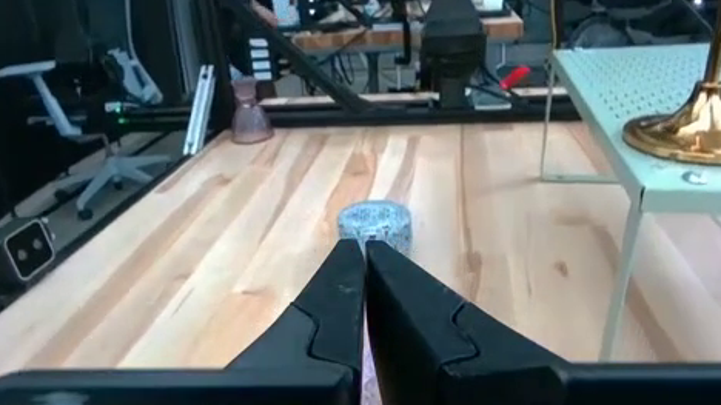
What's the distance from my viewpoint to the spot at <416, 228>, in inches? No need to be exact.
19 inches
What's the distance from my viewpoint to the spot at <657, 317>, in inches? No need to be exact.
14 inches
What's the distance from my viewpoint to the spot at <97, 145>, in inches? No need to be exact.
114 inches
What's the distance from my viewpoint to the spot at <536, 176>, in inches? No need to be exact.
22 inches
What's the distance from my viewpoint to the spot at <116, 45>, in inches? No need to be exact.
93 inches
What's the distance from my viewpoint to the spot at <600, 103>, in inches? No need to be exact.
13 inches
